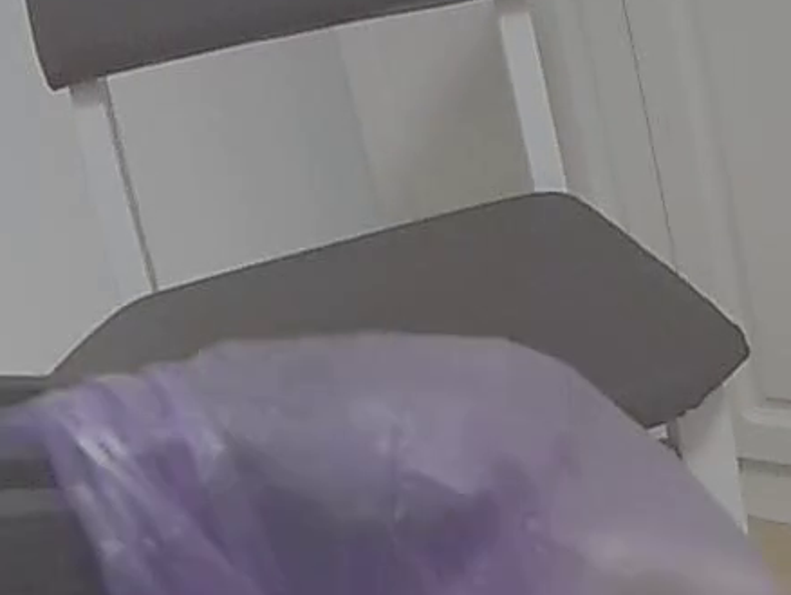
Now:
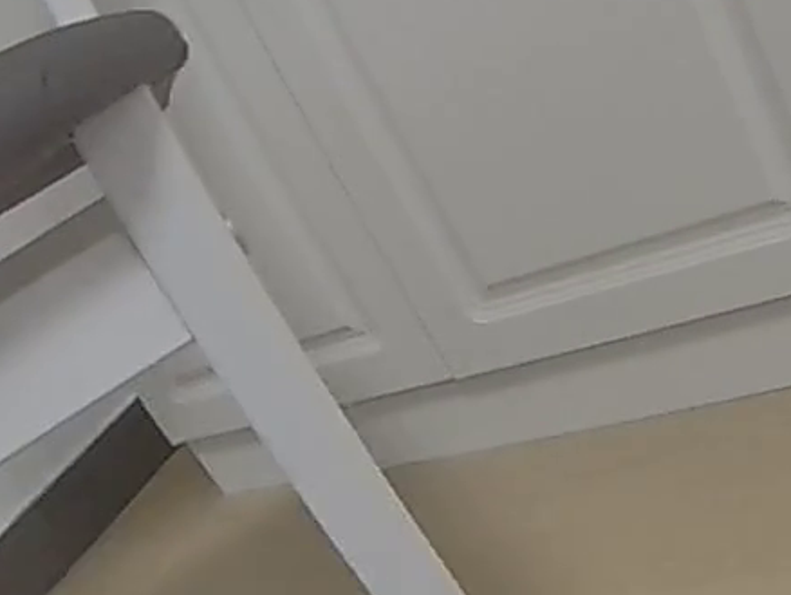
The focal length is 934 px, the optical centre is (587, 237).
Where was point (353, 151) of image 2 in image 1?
[696, 261]
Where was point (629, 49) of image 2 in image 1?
out of view
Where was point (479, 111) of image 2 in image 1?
out of view
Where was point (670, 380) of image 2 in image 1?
out of view
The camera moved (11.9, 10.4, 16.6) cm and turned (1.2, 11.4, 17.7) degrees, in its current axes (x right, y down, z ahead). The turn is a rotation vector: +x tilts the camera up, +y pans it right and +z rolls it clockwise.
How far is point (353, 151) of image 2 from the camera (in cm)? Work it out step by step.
In image 1: (696, 261)
Lens distortion: small
Without the rotation = (696, 261) rotated by (-1.2, -11.4, -17.7) degrees = (518, 275)
Disparity in x = 518 - 353 = 165 px
Pixels from centre = 518 - 587 = -69 px
Depth = (focal length × move right - pixels from centre × move ahead) / disparity = (934 × 11.9 - (-69) × 16.6) / 165 = (11114.6 - (-1145.4)) / 165 = 12260 / 165 = 74.3 cm
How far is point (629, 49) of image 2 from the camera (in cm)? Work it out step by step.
In image 1: out of view, so can't triangulate
Depth by eye ≈ 62.5 cm
